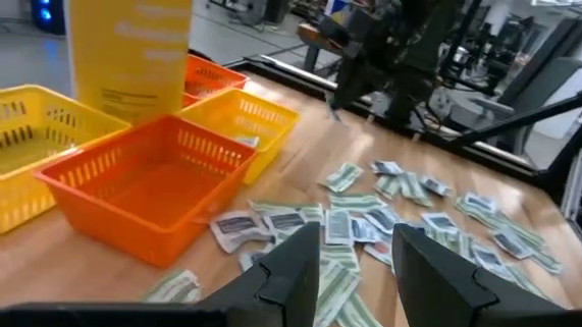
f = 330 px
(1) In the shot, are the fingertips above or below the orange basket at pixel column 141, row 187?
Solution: below
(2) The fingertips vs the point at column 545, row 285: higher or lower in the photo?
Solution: higher
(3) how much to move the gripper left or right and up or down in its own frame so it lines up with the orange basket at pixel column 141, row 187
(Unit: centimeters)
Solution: left 20.5 cm, down 6.2 cm
